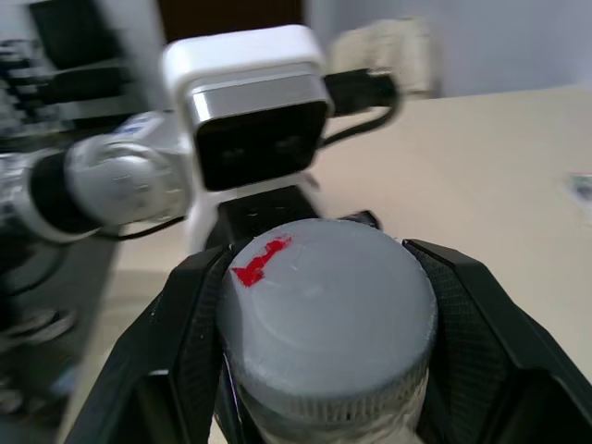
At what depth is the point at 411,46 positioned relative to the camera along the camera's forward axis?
102.2 cm

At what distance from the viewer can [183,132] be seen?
112 millimetres

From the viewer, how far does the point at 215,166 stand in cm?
11.9

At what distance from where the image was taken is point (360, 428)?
0.218 ft

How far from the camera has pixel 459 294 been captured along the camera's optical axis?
70 millimetres

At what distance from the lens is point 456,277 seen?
0.072 meters

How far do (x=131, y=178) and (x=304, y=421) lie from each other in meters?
0.170

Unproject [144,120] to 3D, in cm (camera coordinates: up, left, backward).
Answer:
(5.7, 8.5, -20.9)

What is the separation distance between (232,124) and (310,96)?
0.024 m

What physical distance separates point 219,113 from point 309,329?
6.2cm

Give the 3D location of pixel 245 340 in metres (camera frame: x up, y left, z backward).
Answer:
(-0.023, 0.009, -0.070)

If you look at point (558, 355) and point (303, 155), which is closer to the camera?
point (558, 355)

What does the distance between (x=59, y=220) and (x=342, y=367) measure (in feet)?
0.710

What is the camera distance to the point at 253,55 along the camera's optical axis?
0.334 feet

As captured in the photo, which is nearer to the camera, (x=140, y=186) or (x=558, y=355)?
(x=558, y=355)

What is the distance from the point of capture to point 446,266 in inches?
3.02

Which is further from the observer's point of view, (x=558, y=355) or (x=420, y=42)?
(x=420, y=42)

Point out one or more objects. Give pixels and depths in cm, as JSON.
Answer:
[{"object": "lid", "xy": [325, 315], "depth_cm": 7.1}]
